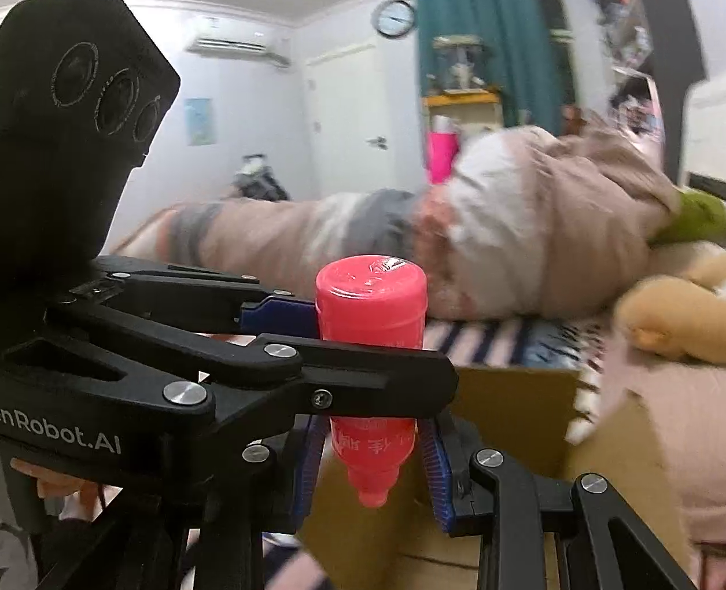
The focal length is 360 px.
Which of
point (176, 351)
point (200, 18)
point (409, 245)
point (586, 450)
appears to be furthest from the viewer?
point (200, 18)

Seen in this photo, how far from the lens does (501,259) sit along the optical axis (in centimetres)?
55.9

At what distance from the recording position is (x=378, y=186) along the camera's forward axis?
332.7cm

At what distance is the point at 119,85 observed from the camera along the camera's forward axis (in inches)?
2.94

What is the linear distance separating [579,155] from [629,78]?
148.6 centimetres

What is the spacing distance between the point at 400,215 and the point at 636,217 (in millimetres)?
451

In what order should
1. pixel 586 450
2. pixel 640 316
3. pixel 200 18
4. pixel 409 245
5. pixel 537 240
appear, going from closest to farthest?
pixel 586 450, pixel 640 316, pixel 537 240, pixel 409 245, pixel 200 18

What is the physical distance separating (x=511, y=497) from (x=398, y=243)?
0.630 meters

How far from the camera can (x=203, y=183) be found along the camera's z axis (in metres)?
2.514

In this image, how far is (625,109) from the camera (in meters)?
1.429

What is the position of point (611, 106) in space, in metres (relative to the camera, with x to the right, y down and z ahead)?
(1.913, -1.471, 1.969)

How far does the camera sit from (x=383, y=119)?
9.935ft

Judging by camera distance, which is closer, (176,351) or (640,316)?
(176,351)

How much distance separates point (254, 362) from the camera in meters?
0.063

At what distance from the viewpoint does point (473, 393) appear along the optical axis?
0.241 m

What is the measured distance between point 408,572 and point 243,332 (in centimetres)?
27.0

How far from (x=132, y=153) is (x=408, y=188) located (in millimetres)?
3254

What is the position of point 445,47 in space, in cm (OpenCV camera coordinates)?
(64.6, -197.0, 228.4)

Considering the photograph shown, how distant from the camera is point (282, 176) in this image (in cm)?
320.4

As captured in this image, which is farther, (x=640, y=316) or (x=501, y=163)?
(x=501, y=163)

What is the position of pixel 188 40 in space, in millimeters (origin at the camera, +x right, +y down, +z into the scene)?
(-1387, -2021, 2041)

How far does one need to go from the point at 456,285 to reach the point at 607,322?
30.6 cm

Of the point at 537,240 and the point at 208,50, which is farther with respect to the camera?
the point at 208,50
